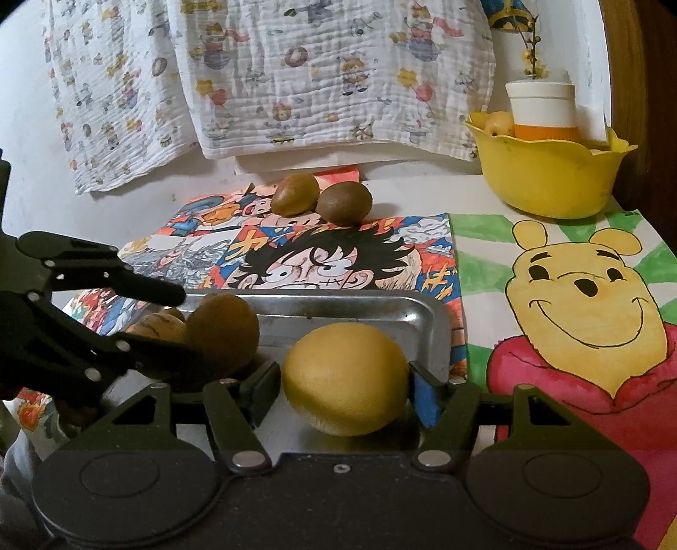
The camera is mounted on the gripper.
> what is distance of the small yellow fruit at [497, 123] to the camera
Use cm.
31
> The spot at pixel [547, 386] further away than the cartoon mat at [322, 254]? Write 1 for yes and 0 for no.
0
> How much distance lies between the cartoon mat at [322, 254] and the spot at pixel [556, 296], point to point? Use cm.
22
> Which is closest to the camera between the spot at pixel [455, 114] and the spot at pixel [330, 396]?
spot at pixel [330, 396]
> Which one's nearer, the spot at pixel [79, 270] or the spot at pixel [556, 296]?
spot at pixel [79, 270]
